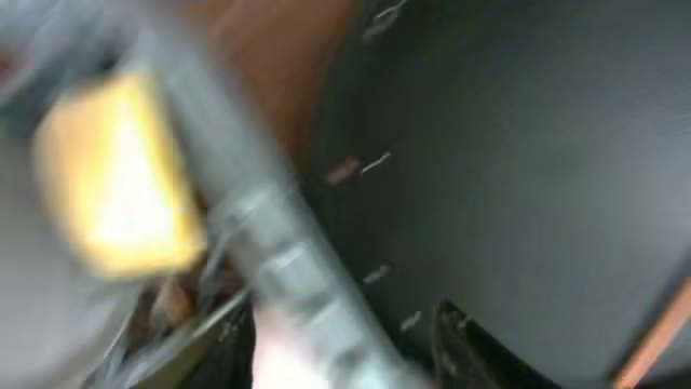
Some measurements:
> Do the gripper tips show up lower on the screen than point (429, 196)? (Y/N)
Y
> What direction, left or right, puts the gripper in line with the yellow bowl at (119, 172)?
Left
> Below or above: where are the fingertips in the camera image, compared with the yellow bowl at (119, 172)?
Below
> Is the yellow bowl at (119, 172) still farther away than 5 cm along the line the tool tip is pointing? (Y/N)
Y
